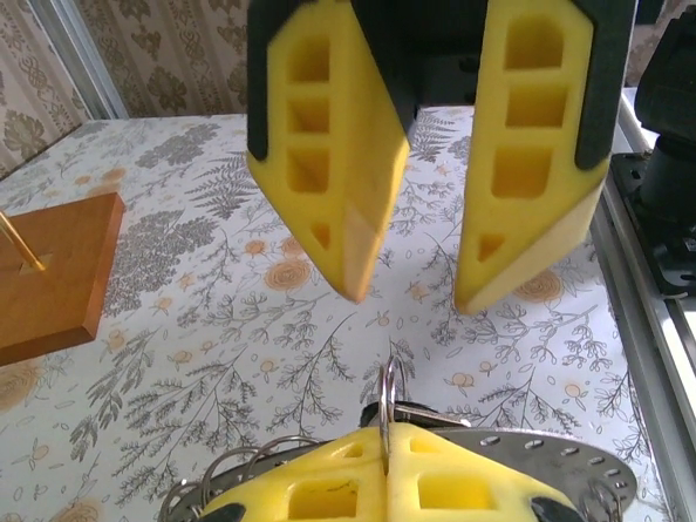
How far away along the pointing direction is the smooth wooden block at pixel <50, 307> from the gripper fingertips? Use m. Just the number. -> 0.249
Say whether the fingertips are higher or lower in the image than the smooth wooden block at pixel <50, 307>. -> lower
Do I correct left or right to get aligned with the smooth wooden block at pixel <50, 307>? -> left
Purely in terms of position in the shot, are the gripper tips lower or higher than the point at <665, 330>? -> lower
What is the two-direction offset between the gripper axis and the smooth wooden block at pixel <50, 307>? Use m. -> 0.268 left, 0.106 down
